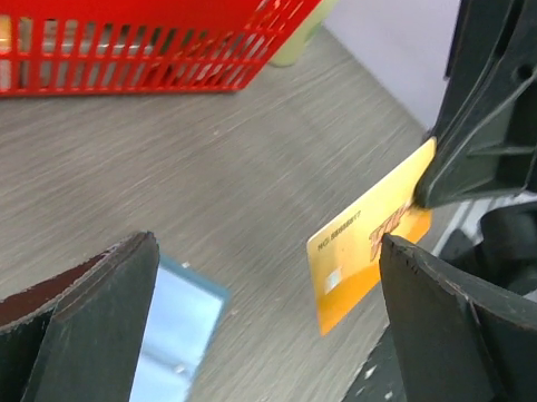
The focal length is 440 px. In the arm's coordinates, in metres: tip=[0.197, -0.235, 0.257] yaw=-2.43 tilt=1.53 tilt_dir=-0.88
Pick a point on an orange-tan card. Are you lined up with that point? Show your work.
Orange-tan card: pixel (344, 249)
Spot straight below the gripper: (125, 394)
Offset right in the picture ~ 0.035 m
Offset up in the picture ~ 0.009 m
Picture right, in the arm's axes = (cos(yaw), sin(yaw)) = (cos(-2.43), sin(-2.43)) = (-0.757, -0.653)
Picture up, in the arm's axes = (-sin(yaw), cos(yaw)) = (0.653, -0.757)
Move = offset right * picture right + offset up * picture up = 0.035 * (-0.757, -0.653) + 0.009 * (0.653, -0.757) = (-0.021, -0.030) m
Target = tip + move = (0.197, -0.235) + (-0.021, -0.030) = (0.176, -0.265) m
Distance to move = sqrt((-0.021)**2 + (-0.030)**2) = 0.037 m
Lined up (within 0.02 m)? 0.037 >= 0.02, so no
